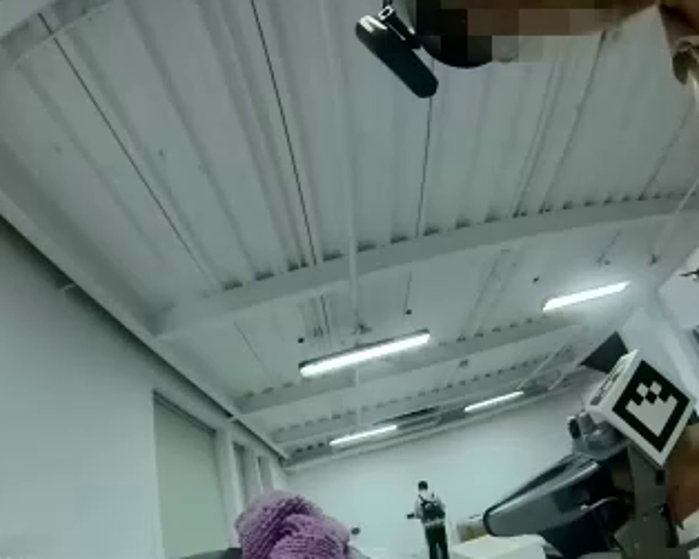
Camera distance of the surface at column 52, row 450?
It's about 3.3 feet away.
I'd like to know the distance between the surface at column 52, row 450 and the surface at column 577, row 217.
12.7 feet
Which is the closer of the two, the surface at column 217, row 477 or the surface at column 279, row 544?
It looks like the surface at column 279, row 544 is nearer.
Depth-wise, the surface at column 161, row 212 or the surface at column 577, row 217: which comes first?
The surface at column 161, row 212, it seems.
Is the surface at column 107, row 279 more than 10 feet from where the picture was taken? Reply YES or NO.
NO
